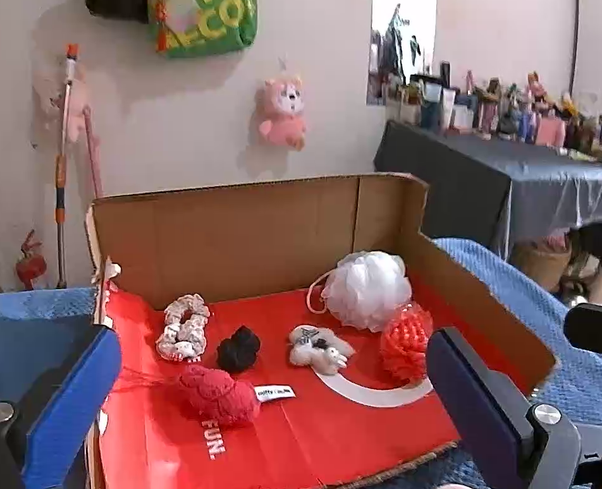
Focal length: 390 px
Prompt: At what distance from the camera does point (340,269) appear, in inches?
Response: 16.3 in

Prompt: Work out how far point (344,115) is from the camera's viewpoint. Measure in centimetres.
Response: 138.4 cm

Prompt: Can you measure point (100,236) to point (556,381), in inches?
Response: 19.3 in

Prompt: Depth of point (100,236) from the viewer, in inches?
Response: 13.6 in

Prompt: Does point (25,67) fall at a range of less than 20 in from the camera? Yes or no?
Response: no

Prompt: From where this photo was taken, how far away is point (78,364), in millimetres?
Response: 82 mm

